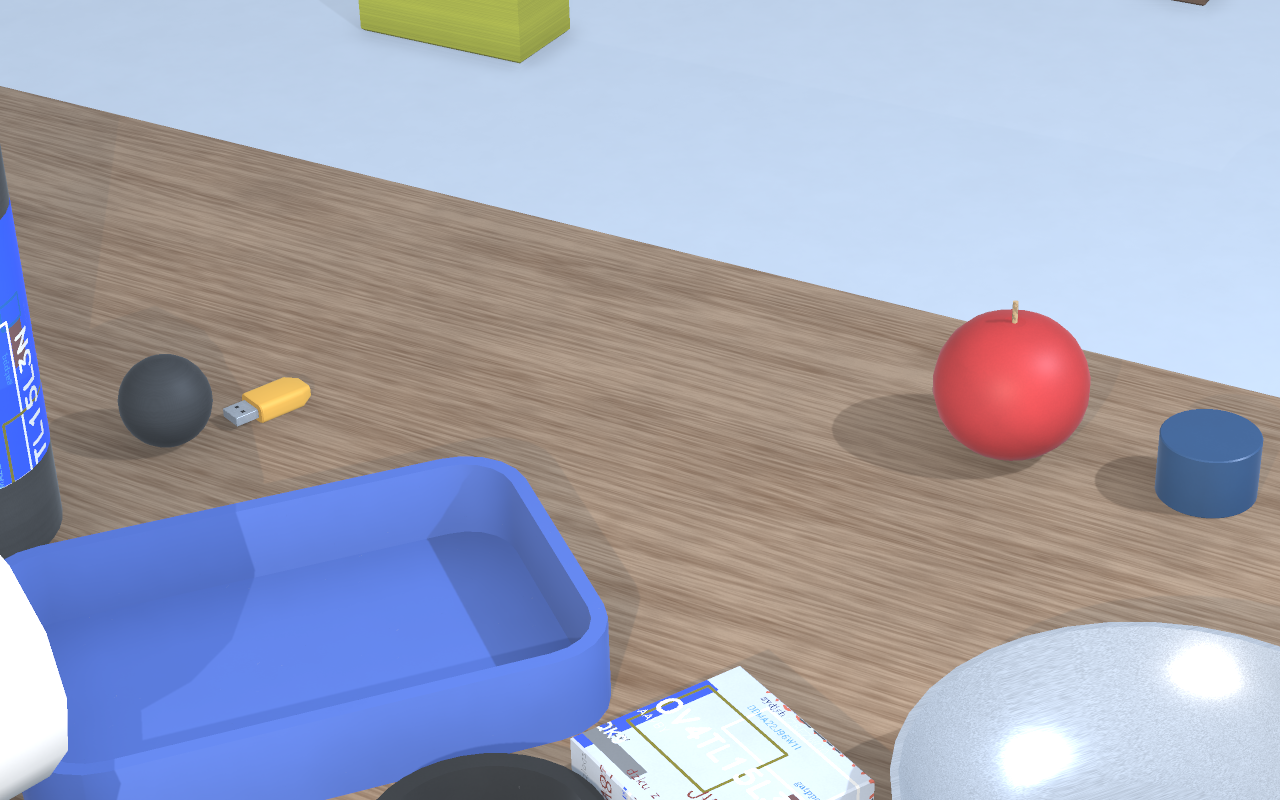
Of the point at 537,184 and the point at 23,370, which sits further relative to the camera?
the point at 537,184

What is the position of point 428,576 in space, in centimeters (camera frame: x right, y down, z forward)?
(-8.9, 7.4, 110.4)

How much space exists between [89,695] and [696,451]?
0.987 feet

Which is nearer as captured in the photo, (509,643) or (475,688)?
(475,688)

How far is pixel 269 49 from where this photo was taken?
365.8cm

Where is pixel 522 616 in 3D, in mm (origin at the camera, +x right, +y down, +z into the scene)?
(-48, 89, 1077)

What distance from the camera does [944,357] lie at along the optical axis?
45.61 inches

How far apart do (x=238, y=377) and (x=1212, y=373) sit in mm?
1775

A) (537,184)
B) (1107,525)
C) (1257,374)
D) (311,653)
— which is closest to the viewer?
(311,653)

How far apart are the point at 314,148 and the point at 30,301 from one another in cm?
207.4

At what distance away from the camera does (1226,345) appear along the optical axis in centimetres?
288.5

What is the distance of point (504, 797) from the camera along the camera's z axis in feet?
3.180

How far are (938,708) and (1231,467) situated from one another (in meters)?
0.232

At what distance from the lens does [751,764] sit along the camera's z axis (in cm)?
94.6

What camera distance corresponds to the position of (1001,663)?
0.974 metres

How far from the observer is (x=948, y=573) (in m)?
1.100

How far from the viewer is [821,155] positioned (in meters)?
3.321
